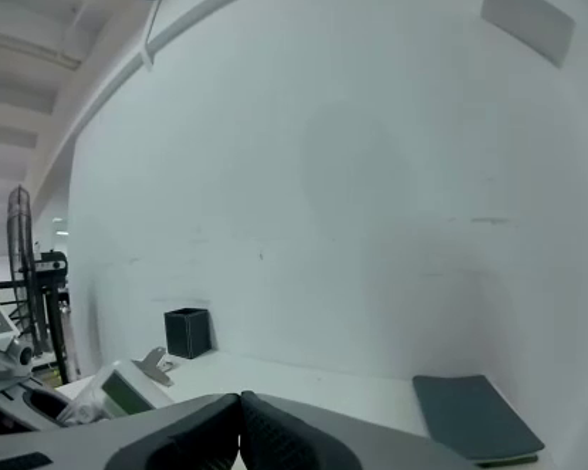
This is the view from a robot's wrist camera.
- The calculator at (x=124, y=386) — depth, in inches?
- 4.2 inches.
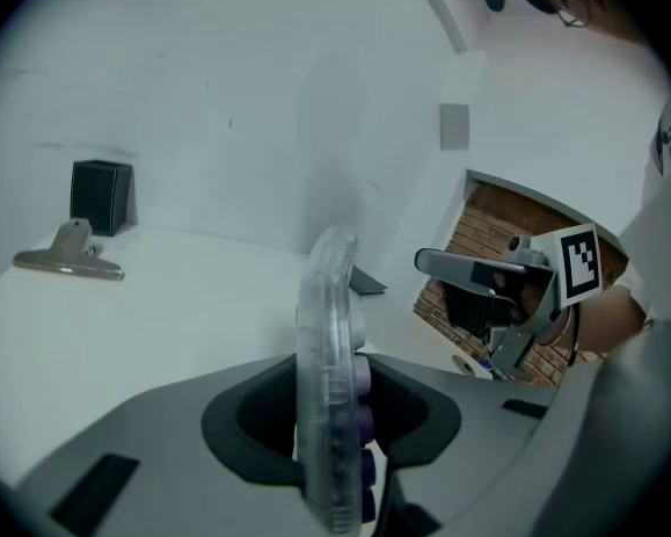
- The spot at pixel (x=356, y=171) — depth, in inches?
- 21.3 inches.
